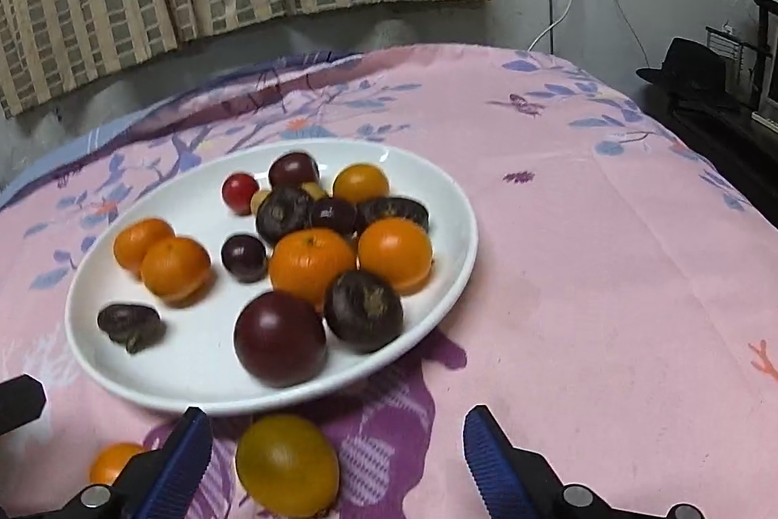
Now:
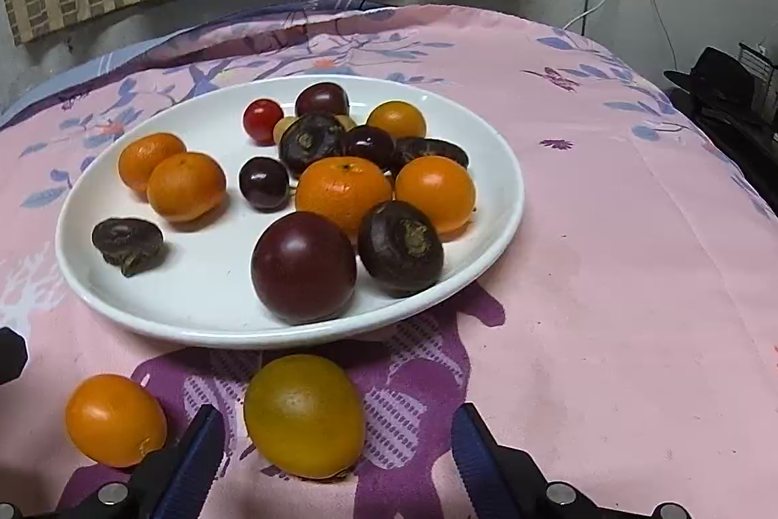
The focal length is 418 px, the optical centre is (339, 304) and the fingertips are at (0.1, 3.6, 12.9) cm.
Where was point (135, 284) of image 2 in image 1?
[139, 362]
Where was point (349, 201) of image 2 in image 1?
[314, 274]
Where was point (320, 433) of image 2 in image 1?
[299, 479]
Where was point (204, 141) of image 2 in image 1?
[189, 219]
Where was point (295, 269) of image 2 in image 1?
[270, 341]
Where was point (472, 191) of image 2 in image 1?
[428, 246]
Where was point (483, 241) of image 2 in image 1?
[441, 291]
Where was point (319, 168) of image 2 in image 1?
[287, 244]
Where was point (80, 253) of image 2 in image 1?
[89, 337]
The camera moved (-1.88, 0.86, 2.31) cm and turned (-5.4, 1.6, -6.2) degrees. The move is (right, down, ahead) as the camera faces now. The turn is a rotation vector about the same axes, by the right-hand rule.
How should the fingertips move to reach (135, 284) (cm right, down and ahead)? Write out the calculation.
In image 1: (139, 362)
Lens distortion: too large to triangulate
Depth ~ 18.6 cm
Right of the camera ~ -9.9 cm
Down from the camera ~ -1.0 cm
From the fingertips = (right, down, depth) - fingertips = (-9.9, -1.0, 18.6) - (0.1, 3.6, 12.9) = (-10.0, -4.6, 5.7) cm
If I closed now, would that point be between the fingertips? no
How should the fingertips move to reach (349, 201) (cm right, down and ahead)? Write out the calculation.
In image 1: (314, 274)
Lens distortion: small
Without the rotation = (314, 274) rotated by (5.4, -1.6, 6.2) degrees = (308, 231)
Parallax in x = 308 - 349 = -41 px
Pixels from centre = 308 - 339 = -31 px
Depth = (focal length * move right - pixels from centre * move ahead) / parallax = (418 * (-1.88) - (-31) * 2.31) / (-41) = (-785.84 - (-71.61)) / (-41) = -714.23 / (-41) = 17.4 cm
Right of the camera = (x - centre x) * depth / focal length = (349 - 339) * 17.4 / 418 = 0.4 cm
Down from the camera = (y - centre y) * depth / focal length = (201 - 304) * 17.4 / 418 = -4.3 cm
From the fingertips = (right, down, depth) - fingertips = (0.4, -4.3, 17.4) - (0.1, 3.6, 12.9) = (0.3, -7.9, 4.5) cm
If I closed now, would that point be between the fingertips? no
